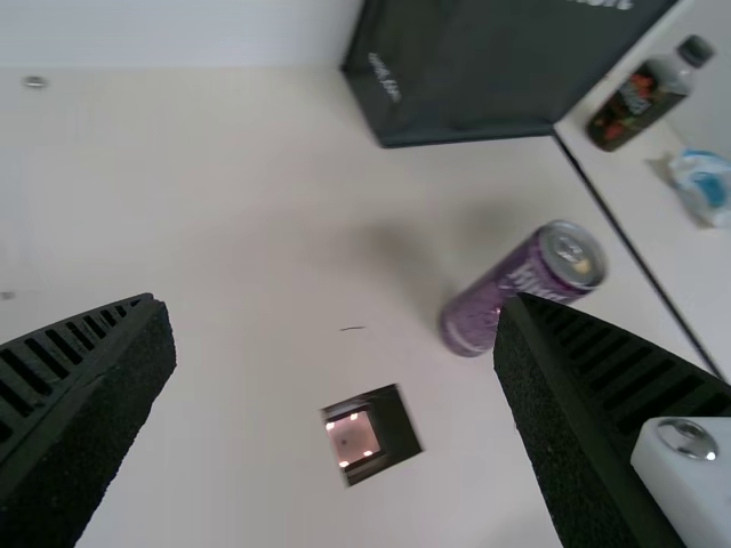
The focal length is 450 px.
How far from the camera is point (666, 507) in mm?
60

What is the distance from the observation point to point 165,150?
410 mm

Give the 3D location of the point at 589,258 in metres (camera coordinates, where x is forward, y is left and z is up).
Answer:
(0.307, -0.155, 0.006)

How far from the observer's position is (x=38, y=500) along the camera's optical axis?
0.219 ft

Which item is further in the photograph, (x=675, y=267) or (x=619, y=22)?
(x=675, y=267)

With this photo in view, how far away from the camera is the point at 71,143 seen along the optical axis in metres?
0.382

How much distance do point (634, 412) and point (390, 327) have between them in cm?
33.2

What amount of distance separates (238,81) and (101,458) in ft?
1.542

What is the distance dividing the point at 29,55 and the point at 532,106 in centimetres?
53.8

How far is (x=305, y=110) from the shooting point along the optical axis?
494 mm

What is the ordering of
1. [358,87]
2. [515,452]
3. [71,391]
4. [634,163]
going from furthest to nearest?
[634,163] > [358,87] > [515,452] > [71,391]

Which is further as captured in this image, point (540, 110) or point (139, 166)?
point (540, 110)

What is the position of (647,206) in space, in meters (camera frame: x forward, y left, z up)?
(0.631, -0.402, 0.087)

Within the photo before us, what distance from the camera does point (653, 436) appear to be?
0.209ft

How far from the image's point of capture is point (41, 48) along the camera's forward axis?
0.391 metres

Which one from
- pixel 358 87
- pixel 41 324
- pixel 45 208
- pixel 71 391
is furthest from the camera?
pixel 358 87

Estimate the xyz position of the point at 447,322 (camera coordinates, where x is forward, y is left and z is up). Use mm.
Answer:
(407, -74, -51)

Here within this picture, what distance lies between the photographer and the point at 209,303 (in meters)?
0.359

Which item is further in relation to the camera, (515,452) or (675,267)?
(675,267)

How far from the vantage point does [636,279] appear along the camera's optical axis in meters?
0.550

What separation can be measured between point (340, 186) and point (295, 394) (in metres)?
0.216

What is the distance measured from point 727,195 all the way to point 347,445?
666 mm

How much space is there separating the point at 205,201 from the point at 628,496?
0.394m
